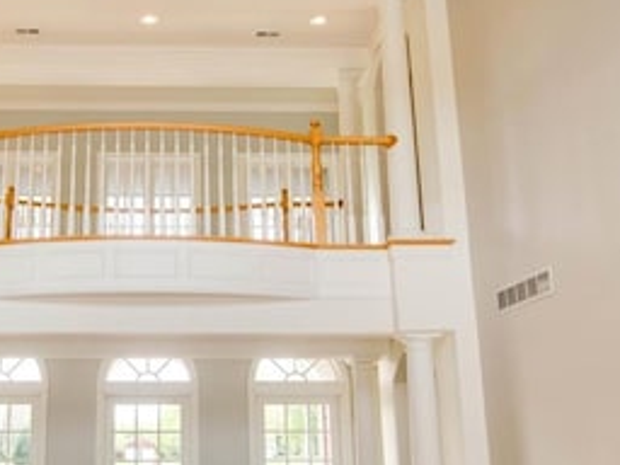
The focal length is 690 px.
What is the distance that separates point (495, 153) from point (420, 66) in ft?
4.52

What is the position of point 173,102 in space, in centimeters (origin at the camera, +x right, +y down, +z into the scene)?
(-159, -145, 778)

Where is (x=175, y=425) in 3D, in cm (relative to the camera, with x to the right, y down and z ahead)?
(-146, 209, 715)

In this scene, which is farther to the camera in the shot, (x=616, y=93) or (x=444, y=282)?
(x=444, y=282)

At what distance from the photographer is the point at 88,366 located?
22.8 ft

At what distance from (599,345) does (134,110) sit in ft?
18.5

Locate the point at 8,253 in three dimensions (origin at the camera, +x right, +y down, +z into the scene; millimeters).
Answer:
(-1995, 129, 4246)

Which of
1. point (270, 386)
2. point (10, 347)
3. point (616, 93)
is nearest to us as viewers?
point (616, 93)

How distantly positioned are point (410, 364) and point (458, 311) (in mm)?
488

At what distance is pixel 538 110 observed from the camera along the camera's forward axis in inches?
176

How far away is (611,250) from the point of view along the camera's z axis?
12.3 feet

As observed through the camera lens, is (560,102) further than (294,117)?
No

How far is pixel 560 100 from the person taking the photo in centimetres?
425

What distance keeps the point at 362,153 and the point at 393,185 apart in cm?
115

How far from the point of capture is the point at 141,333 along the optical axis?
443cm

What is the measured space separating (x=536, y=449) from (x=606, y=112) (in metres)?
1.90

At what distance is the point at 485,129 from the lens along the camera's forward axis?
5.14 meters

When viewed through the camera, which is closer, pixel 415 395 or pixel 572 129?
pixel 572 129

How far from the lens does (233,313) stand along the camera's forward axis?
459 cm

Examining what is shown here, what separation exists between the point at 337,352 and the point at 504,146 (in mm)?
1920

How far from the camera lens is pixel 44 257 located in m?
4.22

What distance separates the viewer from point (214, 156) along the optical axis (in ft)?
26.0

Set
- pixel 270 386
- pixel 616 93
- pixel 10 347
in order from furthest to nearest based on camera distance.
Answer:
pixel 270 386, pixel 10 347, pixel 616 93
